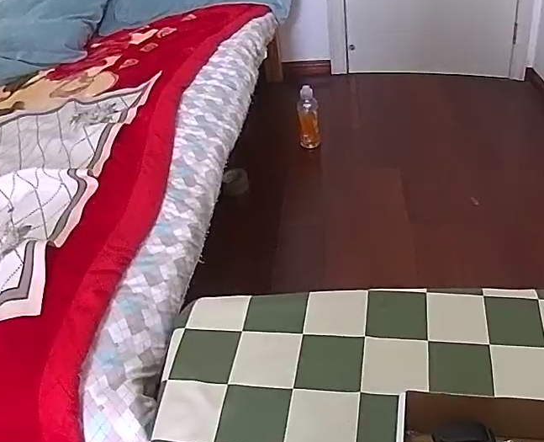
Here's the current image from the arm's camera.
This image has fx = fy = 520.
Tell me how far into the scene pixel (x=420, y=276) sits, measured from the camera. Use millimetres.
1270 mm.
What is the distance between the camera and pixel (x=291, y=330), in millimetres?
609 mm.
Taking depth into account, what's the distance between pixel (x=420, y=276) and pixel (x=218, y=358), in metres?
0.812 m.
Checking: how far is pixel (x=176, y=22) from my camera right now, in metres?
1.753 m.
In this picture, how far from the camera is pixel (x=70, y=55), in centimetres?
168.0 cm.
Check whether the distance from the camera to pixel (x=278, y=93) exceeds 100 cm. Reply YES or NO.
YES.
